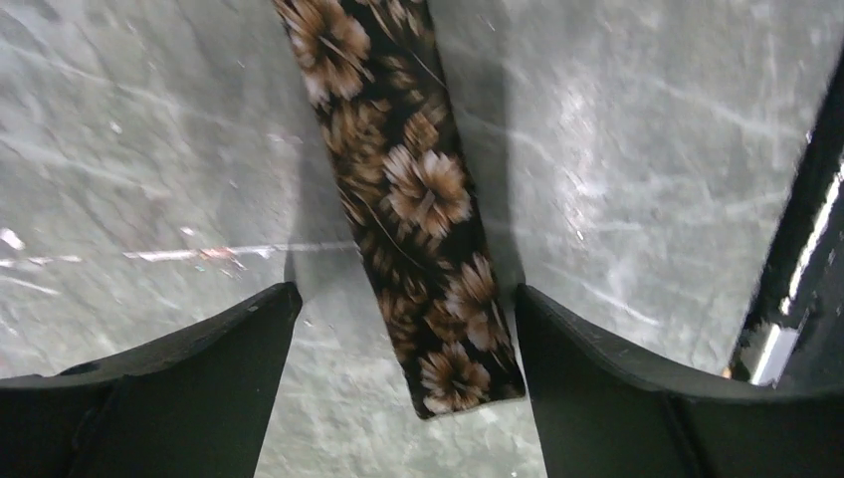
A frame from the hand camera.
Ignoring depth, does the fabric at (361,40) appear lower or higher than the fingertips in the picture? Higher
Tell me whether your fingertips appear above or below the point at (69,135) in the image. Below
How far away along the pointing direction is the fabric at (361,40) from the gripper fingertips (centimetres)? Roughly 3 cm
